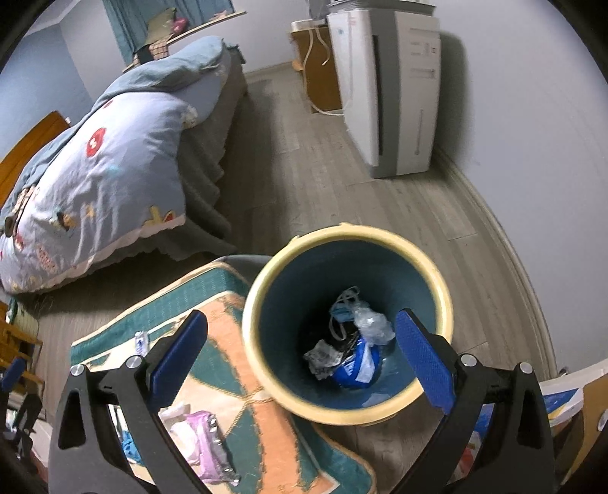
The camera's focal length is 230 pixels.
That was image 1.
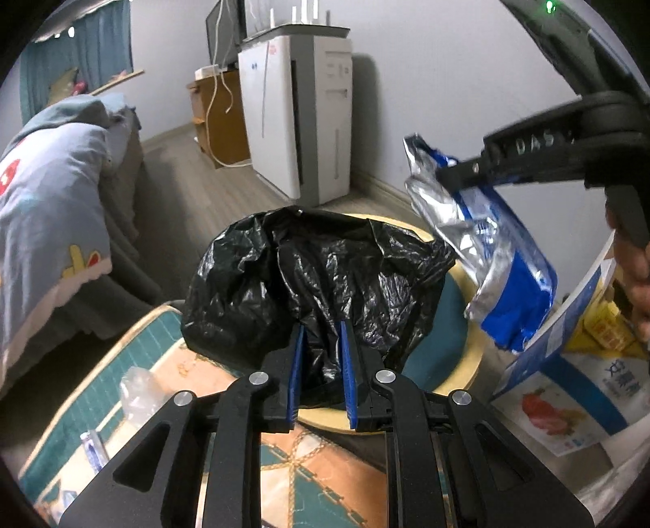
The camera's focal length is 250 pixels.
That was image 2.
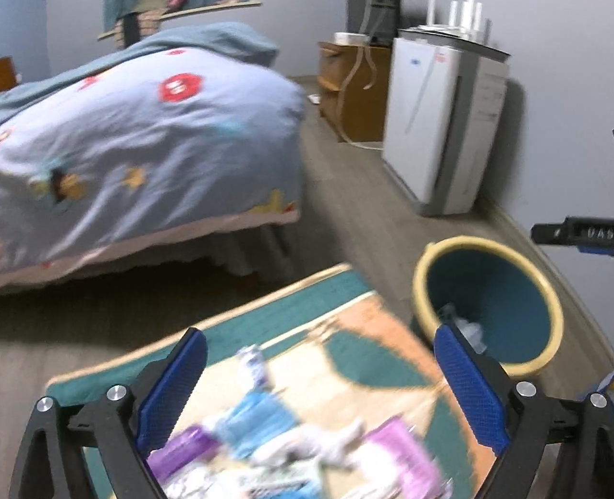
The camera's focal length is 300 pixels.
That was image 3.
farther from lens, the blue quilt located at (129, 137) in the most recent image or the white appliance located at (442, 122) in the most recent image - The white appliance.
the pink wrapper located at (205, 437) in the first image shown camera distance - 208 millimeters.
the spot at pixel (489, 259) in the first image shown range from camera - 506 millimeters.
